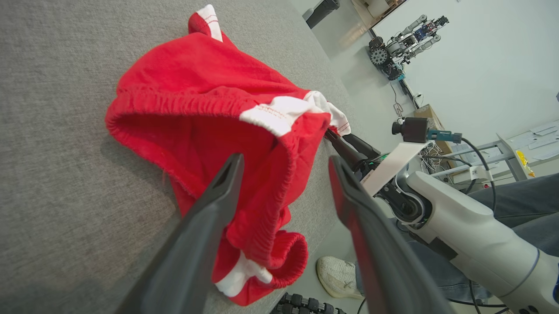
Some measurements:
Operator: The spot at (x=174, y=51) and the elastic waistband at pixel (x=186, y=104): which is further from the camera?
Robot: The spot at (x=174, y=51)
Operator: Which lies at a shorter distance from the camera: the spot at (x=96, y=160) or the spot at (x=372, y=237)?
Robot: The spot at (x=372, y=237)
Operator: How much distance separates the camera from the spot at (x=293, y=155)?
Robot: 0.101 m
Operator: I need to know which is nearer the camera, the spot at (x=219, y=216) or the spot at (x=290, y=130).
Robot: The spot at (x=219, y=216)
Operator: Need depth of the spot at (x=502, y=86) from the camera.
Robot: 2.478 m
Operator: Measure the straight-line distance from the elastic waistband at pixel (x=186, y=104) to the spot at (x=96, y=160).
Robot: 0.070 m
